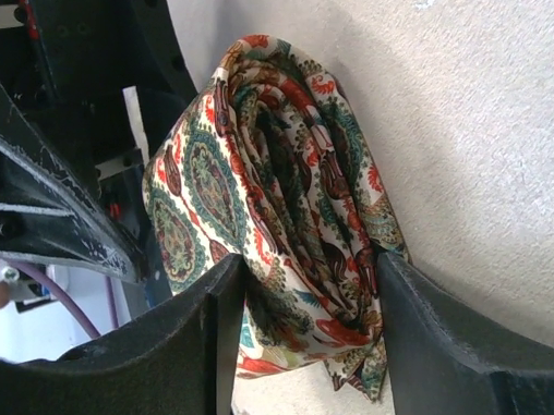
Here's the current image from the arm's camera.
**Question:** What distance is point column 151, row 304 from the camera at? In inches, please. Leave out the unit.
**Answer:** 16

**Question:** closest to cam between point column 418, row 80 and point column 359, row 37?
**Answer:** point column 418, row 80

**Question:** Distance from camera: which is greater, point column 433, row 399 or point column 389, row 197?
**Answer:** point column 389, row 197

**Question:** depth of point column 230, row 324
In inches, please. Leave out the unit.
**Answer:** 5

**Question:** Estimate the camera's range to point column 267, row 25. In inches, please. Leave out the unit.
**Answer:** 8

